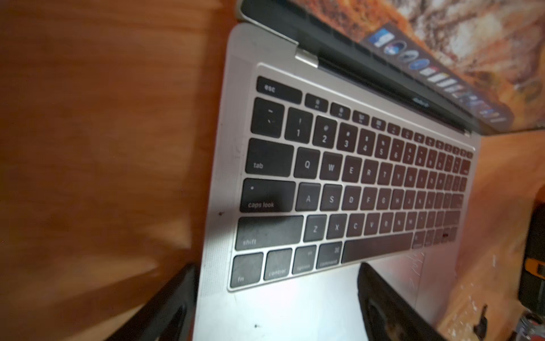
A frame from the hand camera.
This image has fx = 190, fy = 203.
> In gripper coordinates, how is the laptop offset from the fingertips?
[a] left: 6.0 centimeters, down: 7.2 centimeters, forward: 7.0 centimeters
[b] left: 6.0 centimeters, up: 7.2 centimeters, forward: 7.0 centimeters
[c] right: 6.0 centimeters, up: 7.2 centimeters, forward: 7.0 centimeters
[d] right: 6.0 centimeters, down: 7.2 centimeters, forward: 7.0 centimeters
c
